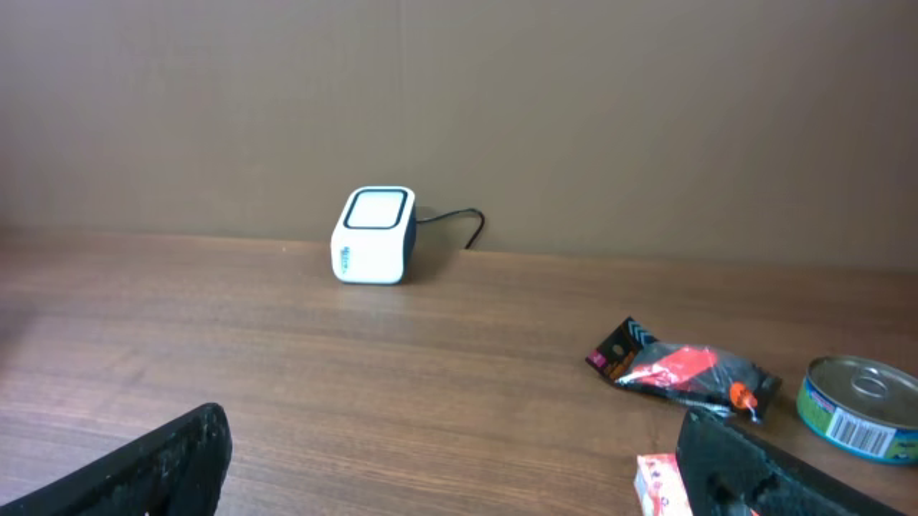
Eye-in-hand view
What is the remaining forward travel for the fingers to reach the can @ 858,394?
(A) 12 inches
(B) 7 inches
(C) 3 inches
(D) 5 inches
(B)
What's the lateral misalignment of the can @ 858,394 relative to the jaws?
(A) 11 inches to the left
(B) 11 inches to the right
(B)
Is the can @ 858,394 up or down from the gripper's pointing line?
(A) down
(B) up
(A)
